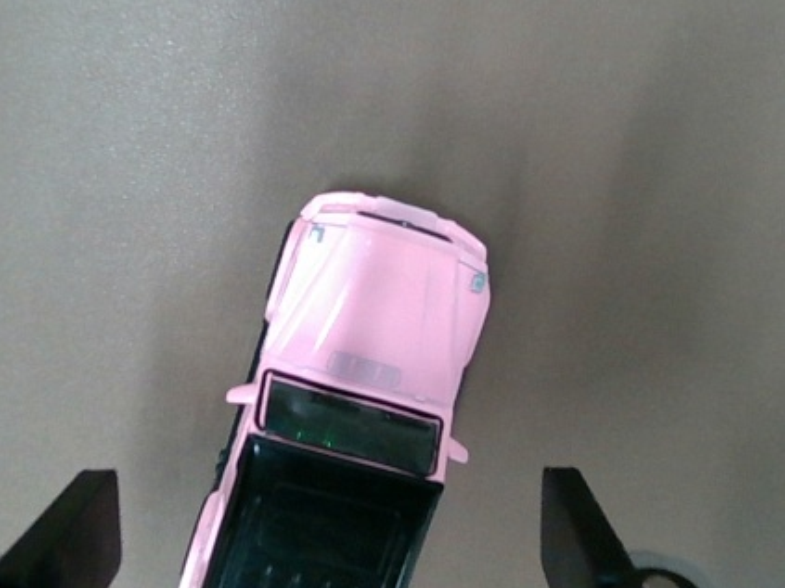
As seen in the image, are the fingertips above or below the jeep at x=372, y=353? below
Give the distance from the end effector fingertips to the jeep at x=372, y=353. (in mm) 31
